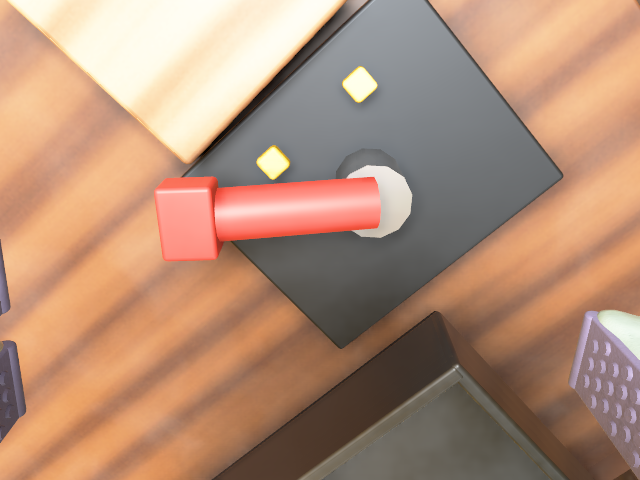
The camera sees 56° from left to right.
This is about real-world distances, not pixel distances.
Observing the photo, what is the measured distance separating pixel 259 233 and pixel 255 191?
0.66 inches

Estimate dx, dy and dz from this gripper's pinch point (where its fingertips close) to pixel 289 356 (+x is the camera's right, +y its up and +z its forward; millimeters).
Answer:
(-12, -43, 200)

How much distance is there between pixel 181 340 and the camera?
1.075 ft

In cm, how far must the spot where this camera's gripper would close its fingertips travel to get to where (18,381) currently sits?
6.2

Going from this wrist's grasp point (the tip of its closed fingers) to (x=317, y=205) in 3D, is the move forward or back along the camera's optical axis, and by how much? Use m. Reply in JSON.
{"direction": "forward", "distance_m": 0.108}

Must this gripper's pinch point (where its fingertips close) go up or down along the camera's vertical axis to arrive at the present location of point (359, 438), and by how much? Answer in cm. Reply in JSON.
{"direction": "down", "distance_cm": 7.1}

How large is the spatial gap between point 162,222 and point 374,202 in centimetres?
8.3

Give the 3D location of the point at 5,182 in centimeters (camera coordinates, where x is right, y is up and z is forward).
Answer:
(-15.4, 2.8, 29.7)

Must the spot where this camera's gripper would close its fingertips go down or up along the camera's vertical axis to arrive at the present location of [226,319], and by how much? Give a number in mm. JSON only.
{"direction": "down", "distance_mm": 22}

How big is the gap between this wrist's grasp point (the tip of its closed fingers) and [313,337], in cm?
19.8

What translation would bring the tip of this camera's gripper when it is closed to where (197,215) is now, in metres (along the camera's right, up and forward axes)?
(-0.042, 0.030, 0.100)

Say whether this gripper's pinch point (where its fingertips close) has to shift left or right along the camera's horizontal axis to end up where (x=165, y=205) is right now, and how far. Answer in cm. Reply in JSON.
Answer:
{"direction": "left", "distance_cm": 5.4}

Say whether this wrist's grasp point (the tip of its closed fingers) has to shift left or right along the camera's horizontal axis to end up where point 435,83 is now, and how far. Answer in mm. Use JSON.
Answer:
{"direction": "right", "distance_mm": 56}

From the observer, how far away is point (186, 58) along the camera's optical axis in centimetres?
24.7

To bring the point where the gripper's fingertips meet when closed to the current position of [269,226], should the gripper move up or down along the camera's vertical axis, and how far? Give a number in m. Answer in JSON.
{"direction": "up", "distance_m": 0.026}

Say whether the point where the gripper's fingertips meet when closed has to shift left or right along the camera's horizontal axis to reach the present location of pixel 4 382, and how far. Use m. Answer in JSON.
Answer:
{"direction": "left", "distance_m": 0.060}

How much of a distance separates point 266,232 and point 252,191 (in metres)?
0.017

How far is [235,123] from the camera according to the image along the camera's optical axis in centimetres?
28.6

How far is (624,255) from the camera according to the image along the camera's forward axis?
30.9 cm

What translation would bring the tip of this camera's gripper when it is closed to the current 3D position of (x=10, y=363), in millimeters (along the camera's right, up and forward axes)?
(-61, -6, -3)
